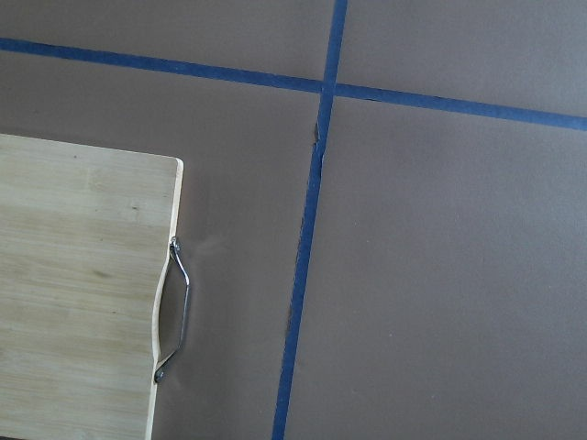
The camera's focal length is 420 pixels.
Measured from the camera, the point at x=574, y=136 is 34.6 centimetres away.
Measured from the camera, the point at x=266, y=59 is 34.4 centimetres away.
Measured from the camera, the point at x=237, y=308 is 35.2 centimetres away.
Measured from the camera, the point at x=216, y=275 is 35.0 centimetres away.
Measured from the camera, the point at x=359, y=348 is 35.3 centimetres away.
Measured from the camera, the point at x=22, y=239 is 33.5 centimetres away.
